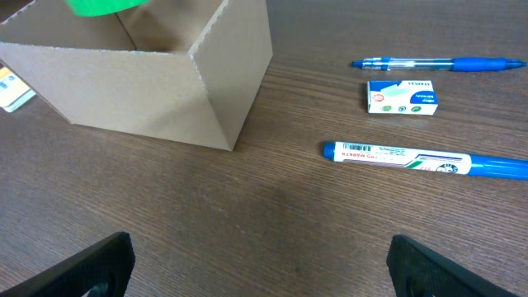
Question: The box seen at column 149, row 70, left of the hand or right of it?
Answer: Looks like left.

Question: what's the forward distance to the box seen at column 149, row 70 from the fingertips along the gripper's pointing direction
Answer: That'd be 10.4 centimetres.

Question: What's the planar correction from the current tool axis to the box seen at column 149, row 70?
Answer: Shift 7.3 centimetres to the left and 4.5 centimetres up.

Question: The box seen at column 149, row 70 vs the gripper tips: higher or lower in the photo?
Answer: The box seen at column 149, row 70 is higher in the photo.

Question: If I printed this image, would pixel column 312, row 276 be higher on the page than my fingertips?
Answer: No.

